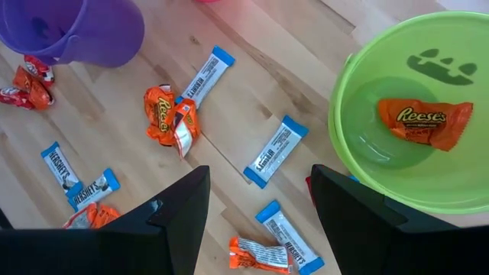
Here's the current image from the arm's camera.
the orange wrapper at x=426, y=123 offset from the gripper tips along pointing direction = 15 cm.
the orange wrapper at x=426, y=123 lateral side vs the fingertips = Right.
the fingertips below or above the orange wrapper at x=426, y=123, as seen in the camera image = Below.
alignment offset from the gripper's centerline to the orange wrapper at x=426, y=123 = Right 18 cm, then down 2 cm.
